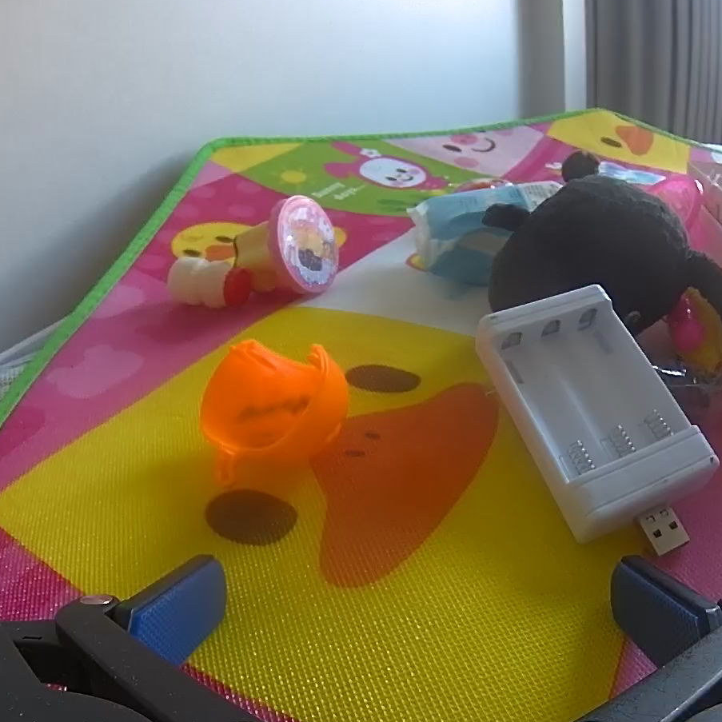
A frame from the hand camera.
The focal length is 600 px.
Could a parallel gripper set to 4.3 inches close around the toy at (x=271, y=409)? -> yes
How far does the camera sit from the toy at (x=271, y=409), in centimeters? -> 17.7 centimeters
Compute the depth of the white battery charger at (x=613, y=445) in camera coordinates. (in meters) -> 0.162 meters
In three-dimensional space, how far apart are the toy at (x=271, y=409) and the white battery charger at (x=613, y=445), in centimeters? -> 10.0 centimeters
